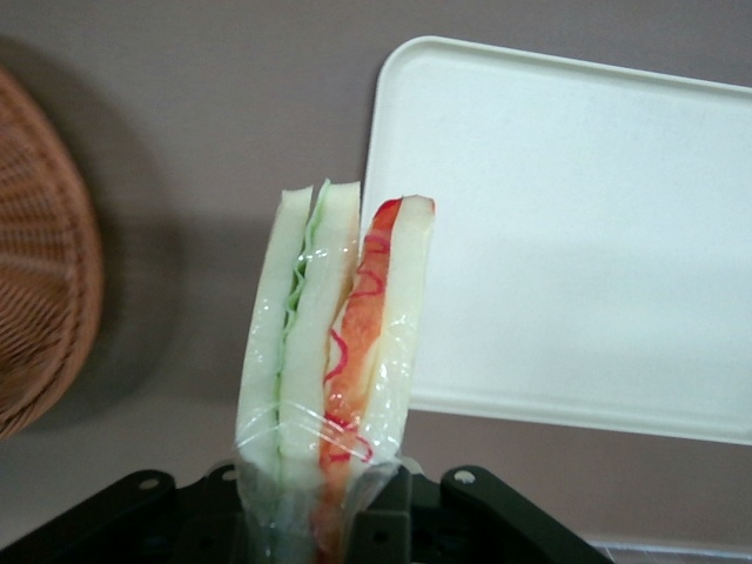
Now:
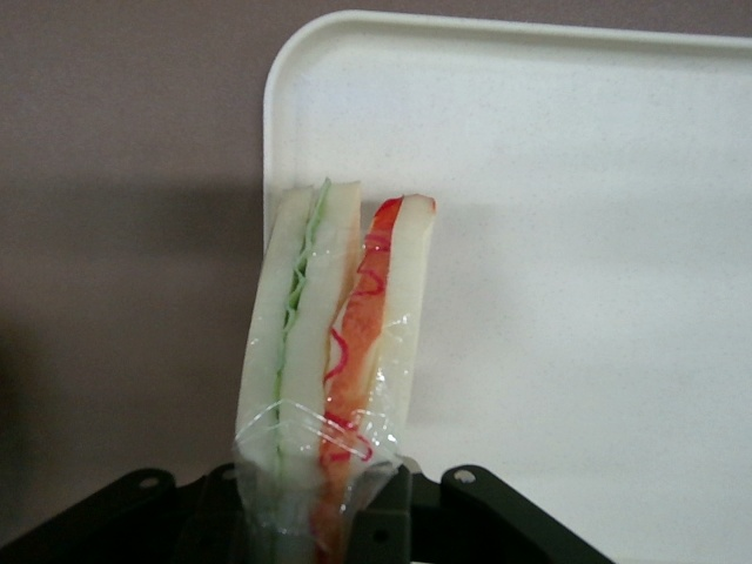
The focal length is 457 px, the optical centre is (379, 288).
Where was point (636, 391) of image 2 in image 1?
[581, 283]
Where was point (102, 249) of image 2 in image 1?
[257, 169]
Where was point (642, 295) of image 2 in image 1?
[586, 220]
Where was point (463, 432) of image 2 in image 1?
[473, 306]
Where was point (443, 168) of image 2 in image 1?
[474, 133]
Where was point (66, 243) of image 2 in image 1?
[234, 163]
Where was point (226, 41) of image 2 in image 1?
[353, 47]
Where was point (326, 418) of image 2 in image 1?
moved
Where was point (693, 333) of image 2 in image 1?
[616, 246]
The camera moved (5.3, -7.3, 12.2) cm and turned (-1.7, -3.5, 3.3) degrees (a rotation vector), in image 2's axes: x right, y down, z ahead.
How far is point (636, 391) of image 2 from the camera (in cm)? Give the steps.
In image 1: (581, 283)
Lens distortion: small
Without the rotation = (581, 283) rotated by (1.7, 3.5, -3.3) degrees = (615, 256)
Shift in y = 256 - 391 = -135 px
Pixels from centre = 256 - 288 = -32 px
Depth = (focal length * move down - pixels from centre * move ahead) / shift = (457 * (-7.3) - (-32) * 12.2) / (-135) = (-3336.1 - (-390.4)) / (-135) = -2945.7 / (-135) = 21.8 cm
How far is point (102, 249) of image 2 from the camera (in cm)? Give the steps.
In image 1: (257, 169)
Lens distortion: small
Without the rotation = (257, 169) rotated by (1.7, 3.5, -3.3) degrees = (279, 163)
Shift in x = 279 - 102 = 177 px
Pixels from centre = 279 - 379 = -100 px
Depth = (focal length * move right - pixels from centre * move ahead) / shift = (457 * 5.3 - (-100) * 12.2) / 177 = (2422.1 - (-1220)) / 177 = 3642.1 / 177 = 20.6 cm
